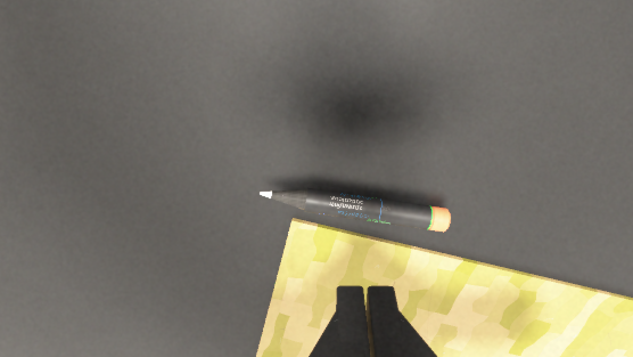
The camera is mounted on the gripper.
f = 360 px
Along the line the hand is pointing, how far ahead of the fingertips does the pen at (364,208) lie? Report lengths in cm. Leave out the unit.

5.4

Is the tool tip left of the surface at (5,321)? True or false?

false

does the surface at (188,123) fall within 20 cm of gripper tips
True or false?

true

